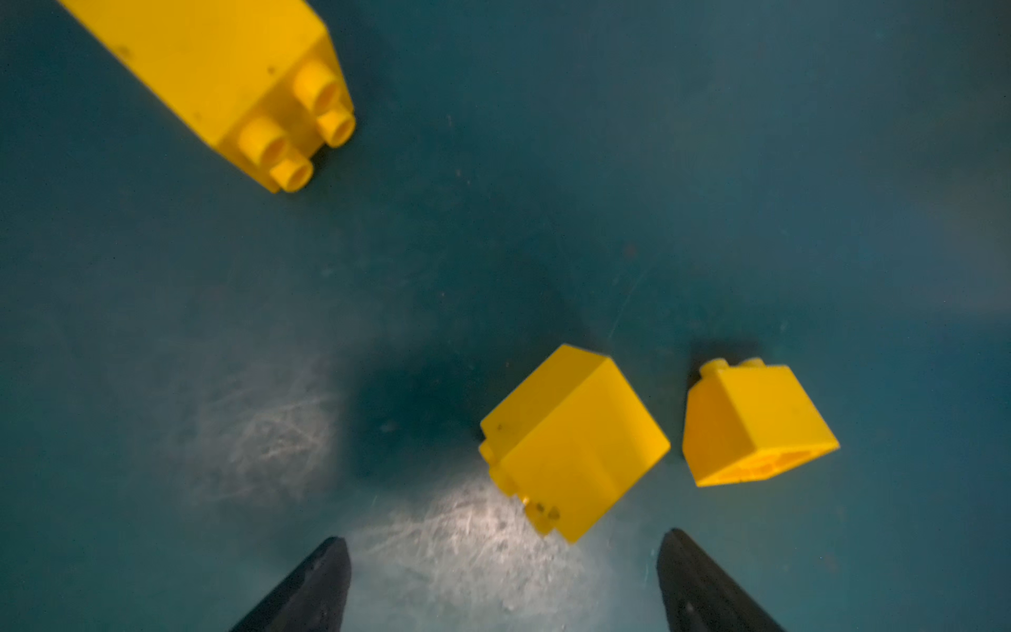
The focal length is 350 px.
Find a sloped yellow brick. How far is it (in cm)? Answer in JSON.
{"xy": [756, 425], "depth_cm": 11.1}
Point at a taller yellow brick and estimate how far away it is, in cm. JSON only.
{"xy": [219, 72], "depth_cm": 6.7}
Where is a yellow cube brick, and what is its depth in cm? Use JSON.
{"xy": [575, 443], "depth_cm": 9.2}
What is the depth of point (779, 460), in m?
0.119
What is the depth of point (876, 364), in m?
0.152
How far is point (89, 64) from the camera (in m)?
0.086
